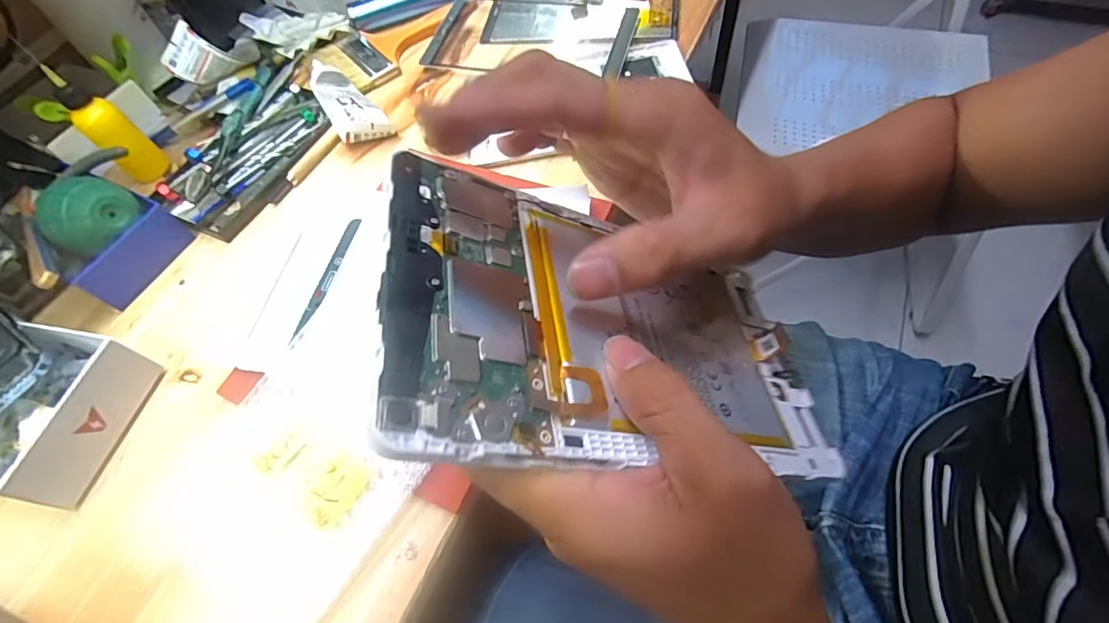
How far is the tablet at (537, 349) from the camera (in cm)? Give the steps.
Edge pixels: (372, 444), (843, 462)
True size ≈ 19.3 cm
Size in the image = √((843 − 372)² + (462 − 444)²) = 471 px
Focal length ≈ 510 px
Depth = focal length × true size ÷ size in the image = 510 × 19.3 ÷ 471 = 20.9 cm
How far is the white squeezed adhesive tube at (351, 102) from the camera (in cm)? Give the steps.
Edge pixels: (312, 60), (392, 135)
True size ≈ 10.2 cm
Size in the image = √((392 − 312)² + (135 − 60)²) = 110 px
Depth = focal length × true size ÷ size in the image = 510 × 10.2 ÷ 110 = 47.3 cm
